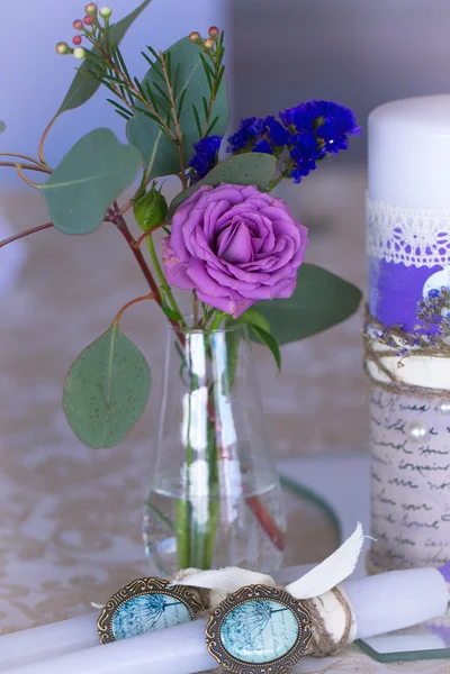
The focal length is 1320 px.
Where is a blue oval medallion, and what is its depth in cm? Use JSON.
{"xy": [149, 615], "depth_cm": 47.8}
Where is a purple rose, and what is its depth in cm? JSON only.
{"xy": [234, 247], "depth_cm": 46.9}
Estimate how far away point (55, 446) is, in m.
0.69
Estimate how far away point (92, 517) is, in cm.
62.3
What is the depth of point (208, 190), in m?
0.48
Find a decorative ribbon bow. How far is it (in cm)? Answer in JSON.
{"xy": [298, 588], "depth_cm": 47.8}
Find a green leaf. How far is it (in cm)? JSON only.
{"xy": [194, 94], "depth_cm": 50.8}
